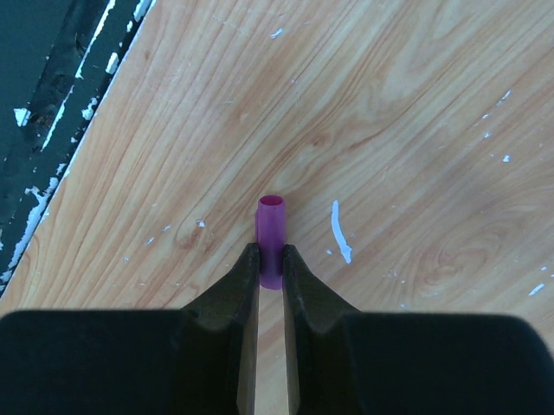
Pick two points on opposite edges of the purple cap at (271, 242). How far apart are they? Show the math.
Real span ≈ 1.1 cm
Endpoints: (257, 242), (284, 242)
Apparent span = 284 − 257 = 27 px
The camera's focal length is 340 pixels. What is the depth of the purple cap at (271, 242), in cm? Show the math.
Depth = focal length × real span ÷ apparent span = 340 × 1.1 ÷ 27 = 13.9 cm
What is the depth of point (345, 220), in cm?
14.8
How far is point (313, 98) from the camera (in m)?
0.123
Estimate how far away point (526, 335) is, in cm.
3.2
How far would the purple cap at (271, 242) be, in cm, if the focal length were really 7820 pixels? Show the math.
Depth = focal length × real span ÷ apparent span = 7820 × 1.1 ÷ 27 = 318.6 cm
